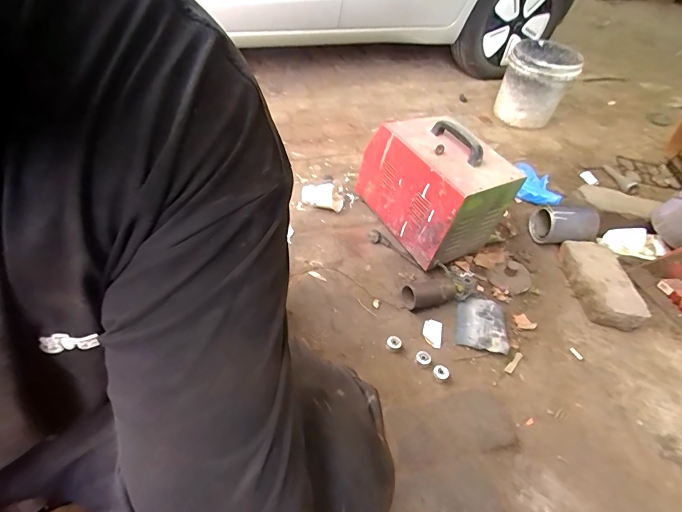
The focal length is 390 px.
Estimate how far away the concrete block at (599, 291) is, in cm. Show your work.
Endpoints: (570, 241), (629, 331)
Actual span ≈ 26.6 cm
Span in the image = sqrt((629 - 570)^2 + (331 - 241)^2) = 108 px
Distance = focal length * actual span / span in the image = 390 * 26.6 / 108 = 96.1 cm
